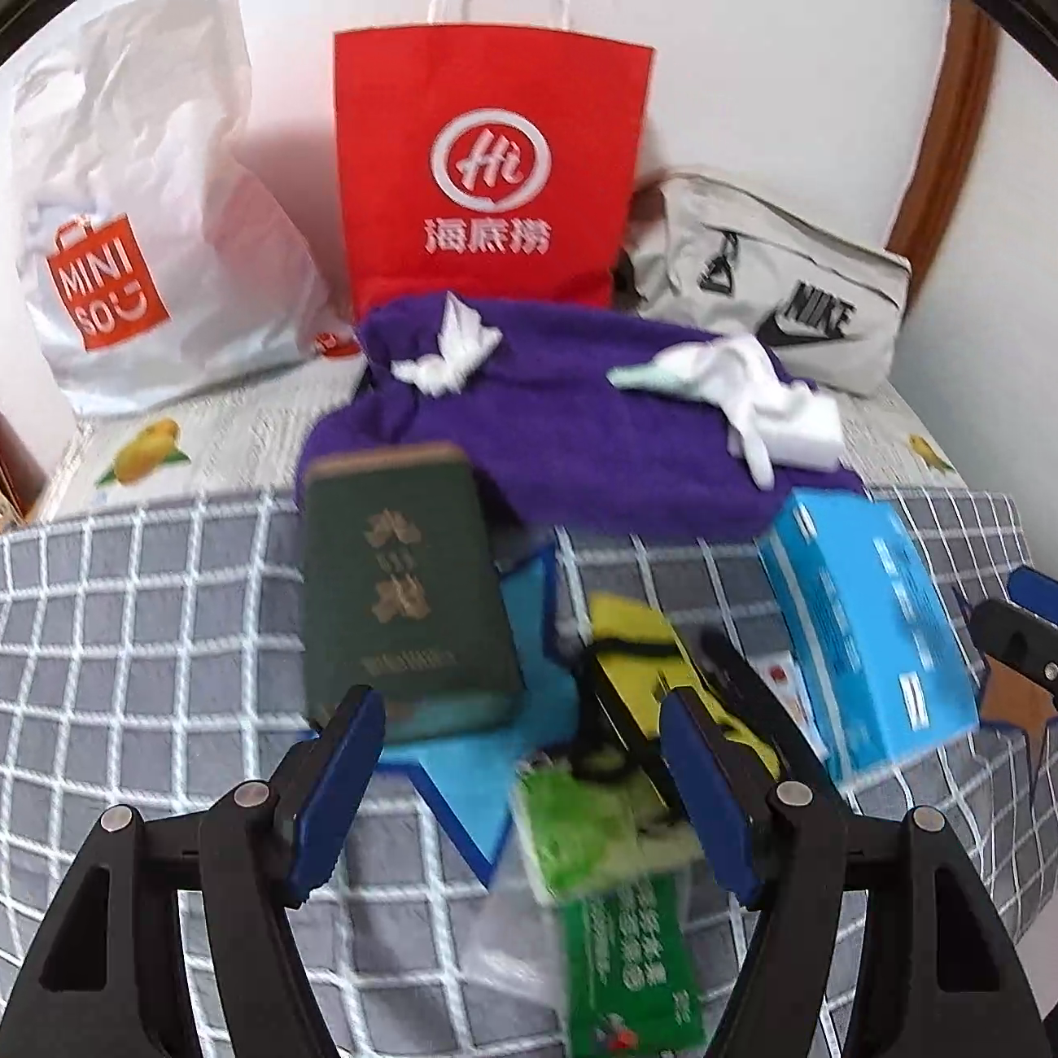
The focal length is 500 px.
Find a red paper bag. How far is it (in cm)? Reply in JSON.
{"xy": [487, 148], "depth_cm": 26.8}
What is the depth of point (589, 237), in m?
0.34
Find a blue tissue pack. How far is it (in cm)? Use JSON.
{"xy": [876, 648], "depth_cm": 19.6}
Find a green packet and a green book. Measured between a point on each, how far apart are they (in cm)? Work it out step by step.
Green packet: at (641, 924), depth ≈ 16.3 cm
Green book: at (406, 615), depth ≈ 17.7 cm
Gap in the image plane ≈ 15.8 cm
Depth gap = 17.7 - 16.3 = 1.4 cm
Distance = √(gap in the image plane² + depth gap²) = √(15.8² + 1.4²) = 15.9 cm
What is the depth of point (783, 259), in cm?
34.9
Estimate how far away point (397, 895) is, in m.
0.17
